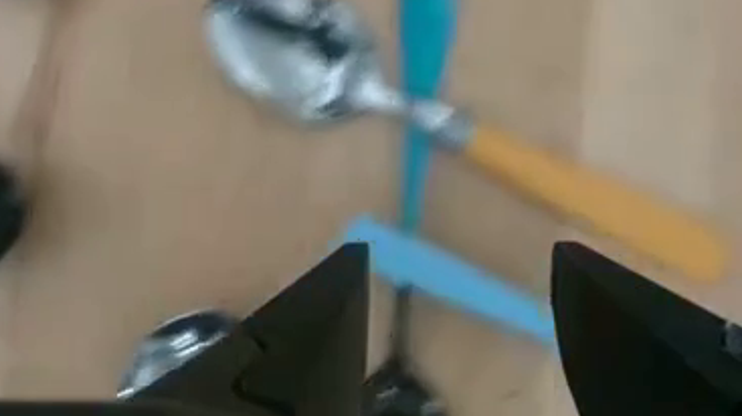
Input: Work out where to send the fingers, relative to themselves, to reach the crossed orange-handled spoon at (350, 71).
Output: Left 1.0 inches, up 0.2 inches, forward 4.7 inches
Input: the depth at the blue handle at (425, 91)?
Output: 9.0 inches
